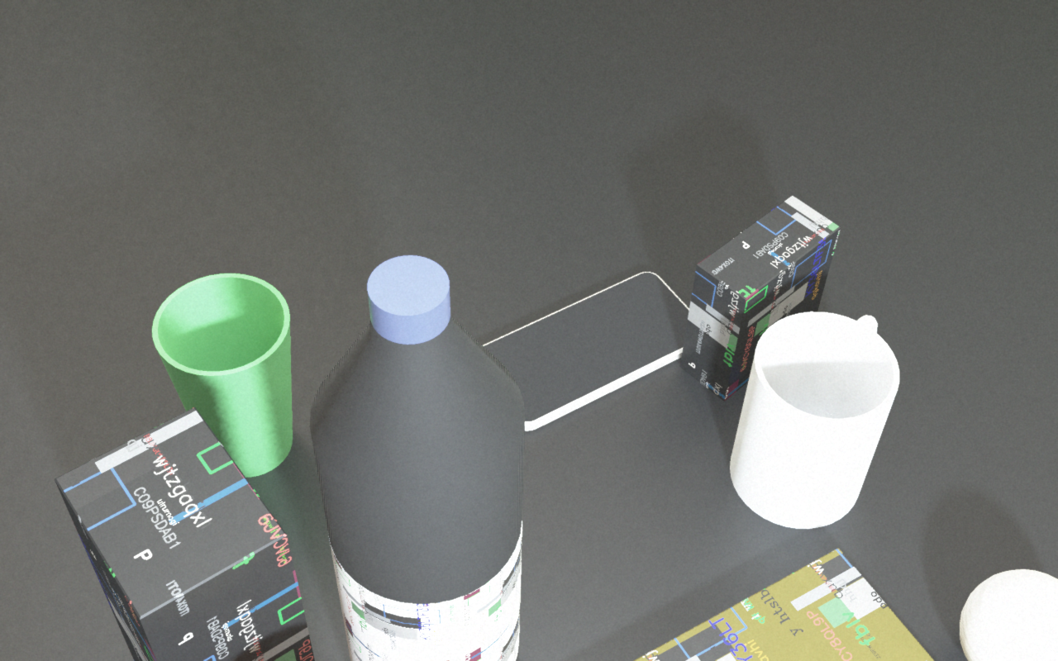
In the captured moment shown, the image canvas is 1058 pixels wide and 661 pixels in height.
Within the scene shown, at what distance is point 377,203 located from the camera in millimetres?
962

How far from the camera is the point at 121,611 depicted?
2.042 ft

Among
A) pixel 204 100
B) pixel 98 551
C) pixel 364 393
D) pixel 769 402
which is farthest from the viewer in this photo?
pixel 204 100

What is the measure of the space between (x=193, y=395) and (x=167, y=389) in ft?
0.399

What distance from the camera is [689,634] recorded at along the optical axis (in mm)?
720

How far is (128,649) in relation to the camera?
73.1cm

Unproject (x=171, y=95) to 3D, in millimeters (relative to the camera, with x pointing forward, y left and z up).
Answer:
(1035, 277, 182)

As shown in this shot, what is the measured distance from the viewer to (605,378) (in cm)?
85.0

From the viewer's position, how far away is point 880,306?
35.66 inches

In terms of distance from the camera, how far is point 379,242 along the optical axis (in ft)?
3.072

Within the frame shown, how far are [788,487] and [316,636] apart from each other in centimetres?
27.8

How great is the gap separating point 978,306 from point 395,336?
0.548 metres

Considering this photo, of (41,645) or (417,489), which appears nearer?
(417,489)

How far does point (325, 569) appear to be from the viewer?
2.511 feet

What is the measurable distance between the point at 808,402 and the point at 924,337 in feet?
0.397

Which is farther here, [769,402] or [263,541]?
[769,402]

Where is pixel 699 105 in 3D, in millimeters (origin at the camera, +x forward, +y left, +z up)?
(1040, -133, 175)

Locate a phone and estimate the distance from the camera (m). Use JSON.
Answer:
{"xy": [593, 346], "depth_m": 0.867}

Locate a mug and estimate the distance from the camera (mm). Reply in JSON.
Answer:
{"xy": [802, 448], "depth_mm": 733}
